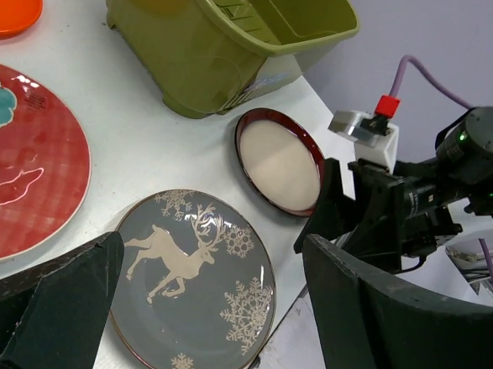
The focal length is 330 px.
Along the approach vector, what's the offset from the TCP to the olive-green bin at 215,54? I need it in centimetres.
27.9 cm

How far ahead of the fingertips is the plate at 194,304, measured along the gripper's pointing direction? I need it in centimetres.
6.5 cm

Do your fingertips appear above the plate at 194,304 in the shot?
Yes

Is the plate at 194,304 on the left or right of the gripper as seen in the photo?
Left

